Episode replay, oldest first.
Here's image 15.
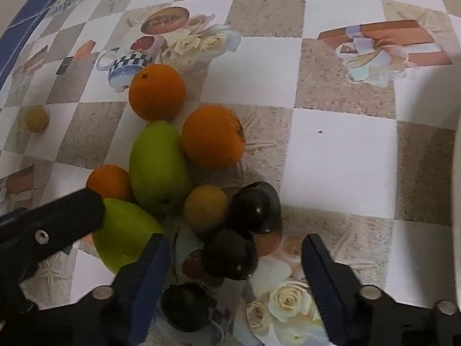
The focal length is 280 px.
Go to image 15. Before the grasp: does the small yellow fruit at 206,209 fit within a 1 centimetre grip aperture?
no
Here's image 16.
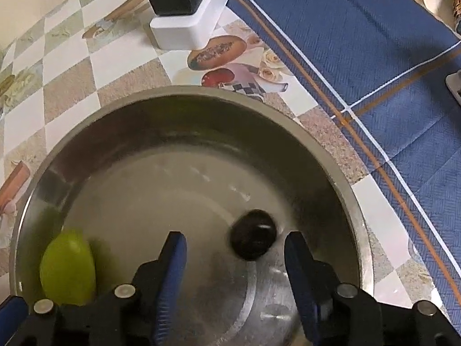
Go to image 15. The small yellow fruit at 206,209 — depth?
approximately 14.0 centimetres
